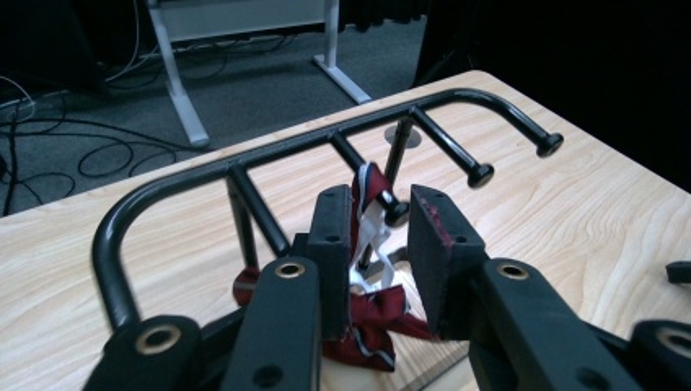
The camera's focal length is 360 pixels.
Estimate, in the real 3D scene, the distance from the point at x=481, y=178 to the point at x=85, y=357. In millimetres, please.
~298 mm.
rack visible?
Yes.
